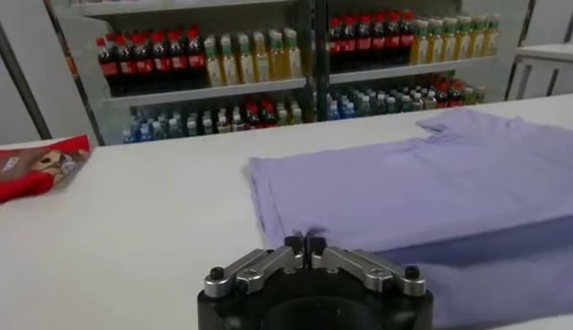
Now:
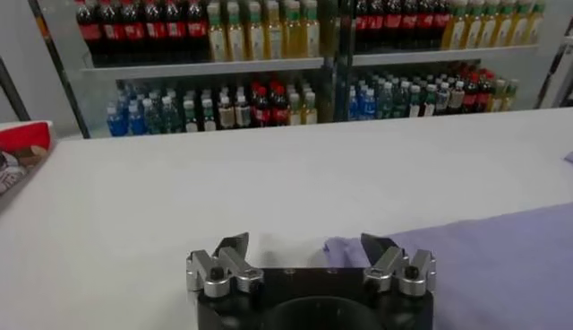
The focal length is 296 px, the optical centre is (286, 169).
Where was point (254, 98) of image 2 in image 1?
[248, 116]
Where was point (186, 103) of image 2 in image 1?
[189, 123]
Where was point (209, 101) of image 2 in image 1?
[209, 121]
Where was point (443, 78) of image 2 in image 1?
[417, 89]
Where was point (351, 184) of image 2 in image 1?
[289, 162]
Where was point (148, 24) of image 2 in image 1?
[155, 60]
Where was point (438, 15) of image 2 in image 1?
[403, 36]
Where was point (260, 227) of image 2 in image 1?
[224, 187]
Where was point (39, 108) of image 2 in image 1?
[64, 135]
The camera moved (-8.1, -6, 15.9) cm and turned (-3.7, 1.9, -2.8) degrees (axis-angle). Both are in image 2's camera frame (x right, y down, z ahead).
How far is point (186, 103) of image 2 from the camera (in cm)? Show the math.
Match in image 1: (189, 123)
Lens distortion: small
Corrected for the turn = (189, 123) rotated by (3.7, -1.9, 2.8) degrees = (180, 97)
Parallax in x = 180 − 186 = -6 px, too small to triangulate
Depth ≈ 117.8 cm
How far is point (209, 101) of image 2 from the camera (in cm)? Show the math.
Match in image 1: (209, 121)
Lens distortion: small
Corrected for the turn = (209, 121) rotated by (3.7, -1.9, 2.8) degrees = (200, 97)
Parallax in x = 200 − 209 = -9 px, too small to triangulate
Depth ≈ 119.0 cm
